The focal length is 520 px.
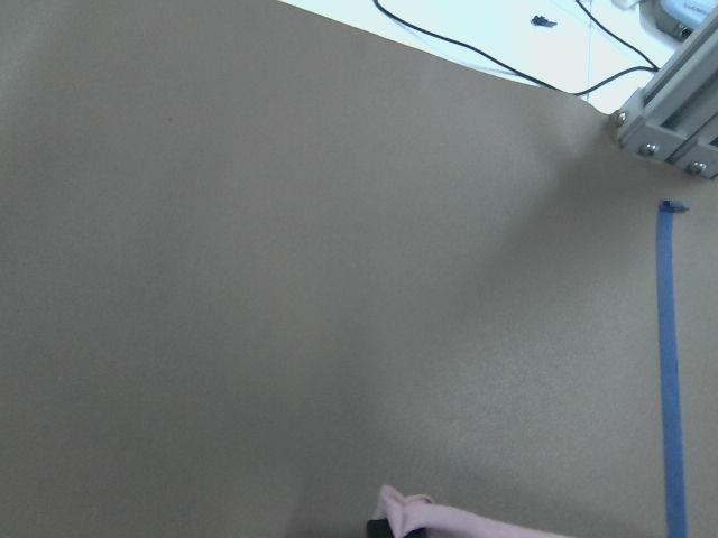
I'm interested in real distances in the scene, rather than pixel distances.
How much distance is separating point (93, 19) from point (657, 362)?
1.152ft

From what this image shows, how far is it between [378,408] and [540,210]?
0.485 ft

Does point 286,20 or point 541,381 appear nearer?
point 541,381

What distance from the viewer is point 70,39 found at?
0.280 meters

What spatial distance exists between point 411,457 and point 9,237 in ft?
0.637

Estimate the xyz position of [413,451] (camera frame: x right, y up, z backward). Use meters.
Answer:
(0.022, -0.074, -0.215)

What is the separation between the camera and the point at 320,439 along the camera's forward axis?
0.210 metres

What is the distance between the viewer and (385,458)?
0.693ft

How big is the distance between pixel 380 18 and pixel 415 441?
1.392ft

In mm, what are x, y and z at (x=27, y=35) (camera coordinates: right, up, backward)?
(-177, 126, -276)

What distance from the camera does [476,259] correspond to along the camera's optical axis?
10.46 inches

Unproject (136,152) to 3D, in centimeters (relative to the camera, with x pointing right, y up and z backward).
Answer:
(-10.9, 5.8, -25.5)

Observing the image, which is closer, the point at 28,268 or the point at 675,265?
the point at 28,268

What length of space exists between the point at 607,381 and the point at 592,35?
459 mm

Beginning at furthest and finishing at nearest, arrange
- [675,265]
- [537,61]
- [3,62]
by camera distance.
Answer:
[537,61] → [675,265] → [3,62]

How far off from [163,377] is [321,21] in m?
0.237

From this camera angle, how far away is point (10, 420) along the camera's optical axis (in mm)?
191

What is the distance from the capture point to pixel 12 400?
194 mm

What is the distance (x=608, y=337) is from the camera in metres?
0.259

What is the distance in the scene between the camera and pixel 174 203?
247mm

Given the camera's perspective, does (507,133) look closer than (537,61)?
Yes

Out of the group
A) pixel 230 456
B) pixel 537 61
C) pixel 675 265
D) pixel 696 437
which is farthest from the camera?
pixel 537 61

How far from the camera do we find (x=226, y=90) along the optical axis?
0.936 ft
